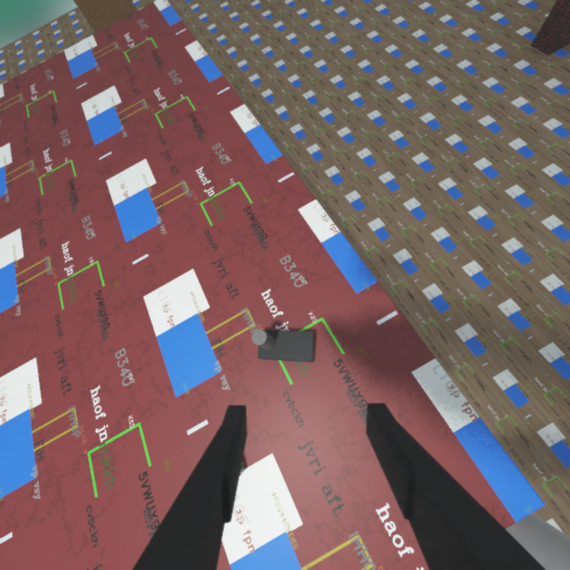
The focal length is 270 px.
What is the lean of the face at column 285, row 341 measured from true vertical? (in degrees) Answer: 90
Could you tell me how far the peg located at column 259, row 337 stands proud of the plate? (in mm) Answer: 51
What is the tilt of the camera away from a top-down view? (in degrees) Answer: 22
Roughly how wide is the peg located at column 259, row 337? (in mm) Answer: 18
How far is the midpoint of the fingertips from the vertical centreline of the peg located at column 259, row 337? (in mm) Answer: 95
